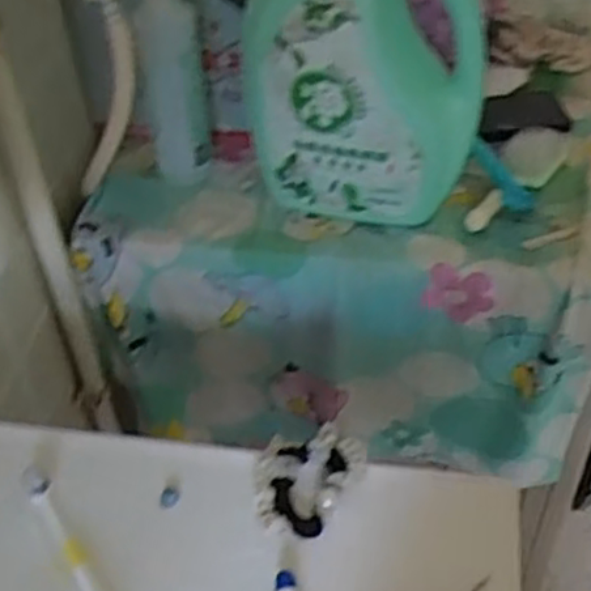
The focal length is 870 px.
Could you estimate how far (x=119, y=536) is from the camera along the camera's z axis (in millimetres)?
613

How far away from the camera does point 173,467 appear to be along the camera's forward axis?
2.138 feet

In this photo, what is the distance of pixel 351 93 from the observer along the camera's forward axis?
79.9cm

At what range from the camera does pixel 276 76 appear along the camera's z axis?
816 millimetres

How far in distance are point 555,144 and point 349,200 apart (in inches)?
10.17

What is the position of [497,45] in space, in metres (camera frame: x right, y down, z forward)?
(0.252, -0.312, 1.098)

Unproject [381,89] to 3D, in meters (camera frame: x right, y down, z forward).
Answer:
(0.077, -0.185, 0.792)

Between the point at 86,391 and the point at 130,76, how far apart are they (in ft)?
1.328

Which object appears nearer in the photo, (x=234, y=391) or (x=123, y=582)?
(x=123, y=582)

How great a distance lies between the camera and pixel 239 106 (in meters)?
0.966

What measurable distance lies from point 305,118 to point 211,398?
357 mm

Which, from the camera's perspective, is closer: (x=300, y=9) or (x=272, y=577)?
(x=272, y=577)

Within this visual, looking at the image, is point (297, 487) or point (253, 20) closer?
point (297, 487)

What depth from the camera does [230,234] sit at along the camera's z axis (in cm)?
91.9

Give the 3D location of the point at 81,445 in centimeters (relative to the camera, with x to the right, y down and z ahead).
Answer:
(-16.7, 11.7, 67.3)

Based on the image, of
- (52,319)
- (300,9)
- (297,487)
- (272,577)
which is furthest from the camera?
(52,319)

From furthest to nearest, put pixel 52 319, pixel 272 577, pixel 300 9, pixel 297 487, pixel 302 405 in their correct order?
1. pixel 302 405
2. pixel 52 319
3. pixel 300 9
4. pixel 297 487
5. pixel 272 577

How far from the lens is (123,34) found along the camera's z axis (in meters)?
0.722

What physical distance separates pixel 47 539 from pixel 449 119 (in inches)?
19.90

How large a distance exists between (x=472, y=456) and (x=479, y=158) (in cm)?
34.5

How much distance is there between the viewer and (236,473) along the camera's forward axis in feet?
2.096

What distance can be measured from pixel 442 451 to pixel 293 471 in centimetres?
43.7

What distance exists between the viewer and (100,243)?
0.900m
